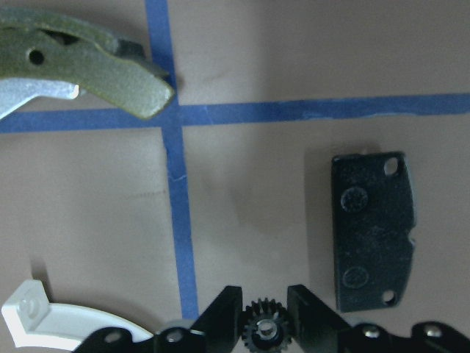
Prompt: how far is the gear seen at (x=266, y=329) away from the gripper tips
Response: 2 centimeters.

